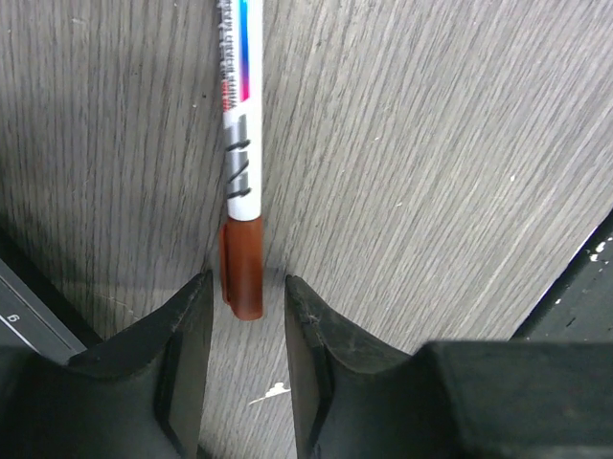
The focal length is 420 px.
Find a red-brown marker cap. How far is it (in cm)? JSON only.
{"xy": [240, 233], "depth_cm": 13.0}
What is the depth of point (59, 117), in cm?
11.4
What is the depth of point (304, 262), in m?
0.151
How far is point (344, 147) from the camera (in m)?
0.128
